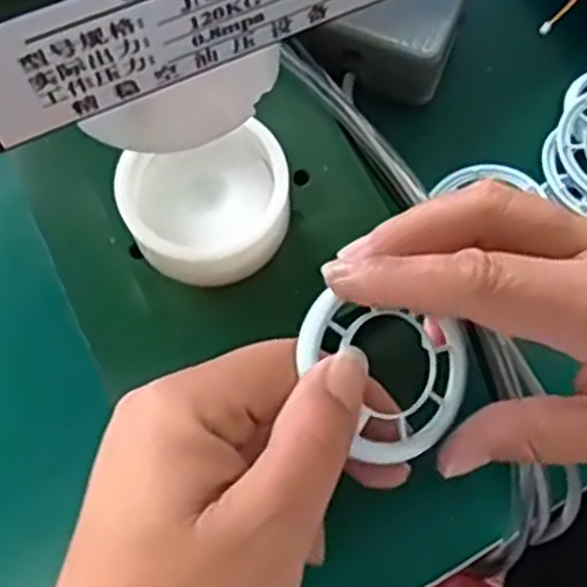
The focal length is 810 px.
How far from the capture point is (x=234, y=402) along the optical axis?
22.3cm

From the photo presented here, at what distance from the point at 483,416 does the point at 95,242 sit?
158 mm

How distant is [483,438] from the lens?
9.47 inches

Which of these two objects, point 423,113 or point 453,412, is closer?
point 453,412

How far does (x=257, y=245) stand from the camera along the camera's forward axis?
0.972 ft

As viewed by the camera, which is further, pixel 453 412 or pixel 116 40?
pixel 453 412

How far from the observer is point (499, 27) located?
40.1 cm

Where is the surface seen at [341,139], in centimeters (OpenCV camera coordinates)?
(2.0, -6.3, 32.6)

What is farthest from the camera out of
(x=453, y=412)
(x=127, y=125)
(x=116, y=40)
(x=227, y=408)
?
(x=453, y=412)

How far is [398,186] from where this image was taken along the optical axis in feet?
1.061

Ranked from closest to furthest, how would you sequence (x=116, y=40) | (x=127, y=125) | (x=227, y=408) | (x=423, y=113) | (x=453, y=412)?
(x=116, y=40) < (x=127, y=125) < (x=227, y=408) < (x=453, y=412) < (x=423, y=113)

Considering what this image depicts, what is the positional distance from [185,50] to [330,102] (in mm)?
198

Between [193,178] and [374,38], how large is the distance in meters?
0.112

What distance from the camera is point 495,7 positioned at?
0.409 metres

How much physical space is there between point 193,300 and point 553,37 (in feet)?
0.758

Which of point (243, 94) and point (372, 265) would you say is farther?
point (372, 265)

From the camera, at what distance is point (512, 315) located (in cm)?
21.7

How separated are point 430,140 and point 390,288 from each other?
0.170m

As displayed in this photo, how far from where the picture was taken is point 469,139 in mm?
374

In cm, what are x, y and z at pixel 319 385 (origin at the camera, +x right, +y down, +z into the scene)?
(0.7, 2.5, 22.4)

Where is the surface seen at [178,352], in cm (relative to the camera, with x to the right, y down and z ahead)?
(-4.2, 2.1, 30.5)

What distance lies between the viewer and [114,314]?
1.004 ft

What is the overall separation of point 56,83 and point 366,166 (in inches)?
8.08
